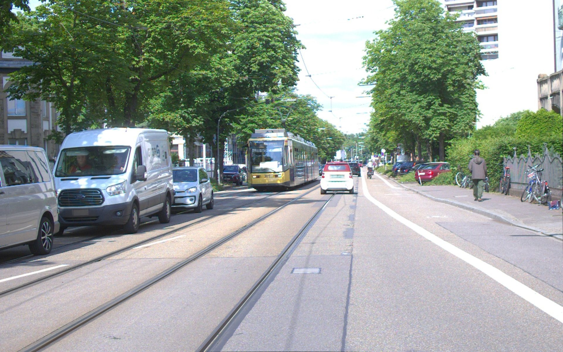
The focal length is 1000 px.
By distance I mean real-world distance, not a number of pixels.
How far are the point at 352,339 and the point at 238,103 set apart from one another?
217 feet

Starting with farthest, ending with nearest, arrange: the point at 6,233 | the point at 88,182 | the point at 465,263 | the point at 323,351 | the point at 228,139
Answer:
1. the point at 228,139
2. the point at 88,182
3. the point at 6,233
4. the point at 465,263
5. the point at 323,351

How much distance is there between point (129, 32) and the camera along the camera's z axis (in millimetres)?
42669

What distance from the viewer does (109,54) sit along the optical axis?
125 ft

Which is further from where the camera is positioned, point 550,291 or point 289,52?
point 289,52

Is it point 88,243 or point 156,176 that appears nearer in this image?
point 88,243

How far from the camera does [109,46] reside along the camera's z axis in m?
36.8

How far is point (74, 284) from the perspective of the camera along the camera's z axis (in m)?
12.9

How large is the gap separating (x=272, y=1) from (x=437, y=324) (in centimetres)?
6366

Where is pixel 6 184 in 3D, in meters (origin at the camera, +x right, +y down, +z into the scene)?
(-4.15, 0.18, 15.26)

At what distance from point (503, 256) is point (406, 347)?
7.79 metres

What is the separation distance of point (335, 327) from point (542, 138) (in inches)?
1195

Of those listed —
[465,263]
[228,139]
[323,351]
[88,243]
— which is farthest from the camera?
[228,139]

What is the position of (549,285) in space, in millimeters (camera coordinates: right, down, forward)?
(3238, 1349, 12036)

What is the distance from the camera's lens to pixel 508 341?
8.43 meters

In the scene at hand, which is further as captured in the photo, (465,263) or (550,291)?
(465,263)

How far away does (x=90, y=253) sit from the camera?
17.5m

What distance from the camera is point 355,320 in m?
9.65

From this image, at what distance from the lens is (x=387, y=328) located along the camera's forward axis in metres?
9.02

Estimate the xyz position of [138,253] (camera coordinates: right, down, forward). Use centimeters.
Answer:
(-245, 138, 1740)

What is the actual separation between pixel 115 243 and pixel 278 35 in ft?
170

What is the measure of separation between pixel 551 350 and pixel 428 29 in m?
66.2

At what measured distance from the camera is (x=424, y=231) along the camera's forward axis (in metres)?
21.0
